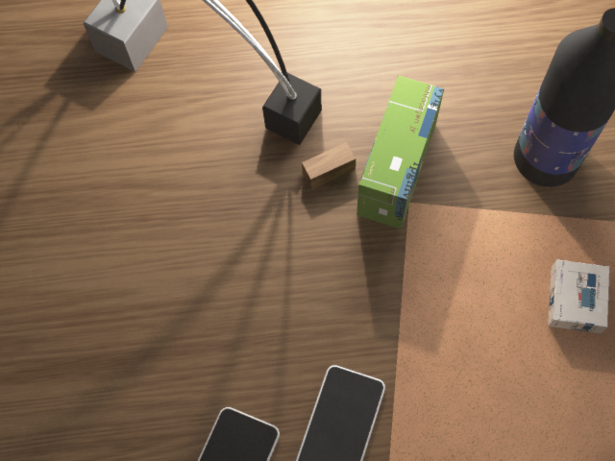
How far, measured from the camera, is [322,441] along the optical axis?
1.031 meters

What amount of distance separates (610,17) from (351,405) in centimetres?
51.7

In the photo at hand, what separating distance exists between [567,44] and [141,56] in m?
0.576

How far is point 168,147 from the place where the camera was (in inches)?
46.55

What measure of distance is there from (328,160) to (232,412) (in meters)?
0.335

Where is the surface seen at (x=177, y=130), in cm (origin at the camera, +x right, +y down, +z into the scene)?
(-17.3, -13.4, 119.1)

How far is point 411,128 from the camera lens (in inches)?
42.36

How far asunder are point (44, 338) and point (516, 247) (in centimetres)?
59.5

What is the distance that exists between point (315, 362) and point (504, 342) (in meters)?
0.231

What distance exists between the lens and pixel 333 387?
105.4 cm

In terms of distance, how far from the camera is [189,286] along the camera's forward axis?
1.112 metres

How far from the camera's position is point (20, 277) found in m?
1.123

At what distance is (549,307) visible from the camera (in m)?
1.087

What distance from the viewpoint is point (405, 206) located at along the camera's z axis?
1.074 m

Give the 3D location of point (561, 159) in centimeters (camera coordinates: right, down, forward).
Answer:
(31.0, -8.6, 107.2)

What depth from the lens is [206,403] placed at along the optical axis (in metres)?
1.059

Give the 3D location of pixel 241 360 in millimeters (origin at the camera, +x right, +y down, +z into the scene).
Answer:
(-79, 157, 1077)

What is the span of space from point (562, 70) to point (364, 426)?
46.0 cm
